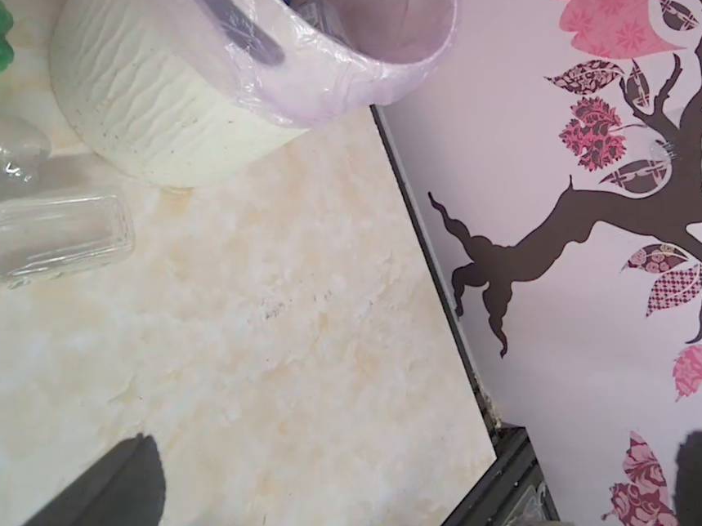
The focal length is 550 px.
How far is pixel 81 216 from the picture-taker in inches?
20.00

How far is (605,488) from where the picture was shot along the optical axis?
2.535ft

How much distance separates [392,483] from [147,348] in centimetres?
31.2

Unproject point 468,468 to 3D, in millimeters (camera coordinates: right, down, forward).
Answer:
(158, 242, 755)

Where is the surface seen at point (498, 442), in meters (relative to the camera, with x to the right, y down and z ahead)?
(0.217, 0.232, 0.819)

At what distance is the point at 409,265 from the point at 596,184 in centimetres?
26.9

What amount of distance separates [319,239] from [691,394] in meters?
0.480

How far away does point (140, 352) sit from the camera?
1.726 feet

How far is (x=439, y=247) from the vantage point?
863 millimetres

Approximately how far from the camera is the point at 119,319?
0.520m

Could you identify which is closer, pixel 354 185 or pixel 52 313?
pixel 52 313

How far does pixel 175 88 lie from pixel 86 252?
0.556 ft

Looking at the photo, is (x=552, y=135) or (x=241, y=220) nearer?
(x=241, y=220)

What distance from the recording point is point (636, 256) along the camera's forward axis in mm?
648

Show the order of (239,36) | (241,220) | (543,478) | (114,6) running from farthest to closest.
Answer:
(543,478) → (241,220) → (114,6) → (239,36)

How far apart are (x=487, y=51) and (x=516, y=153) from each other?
0.138 metres

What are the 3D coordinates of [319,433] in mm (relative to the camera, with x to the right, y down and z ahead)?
(-27, 160, 624)

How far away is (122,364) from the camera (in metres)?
0.515

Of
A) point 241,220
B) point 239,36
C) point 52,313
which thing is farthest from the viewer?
point 241,220

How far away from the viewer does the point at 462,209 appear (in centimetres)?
80.8

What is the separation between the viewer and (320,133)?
0.718m

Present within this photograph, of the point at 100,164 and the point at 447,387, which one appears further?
the point at 447,387

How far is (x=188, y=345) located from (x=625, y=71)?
0.551 metres
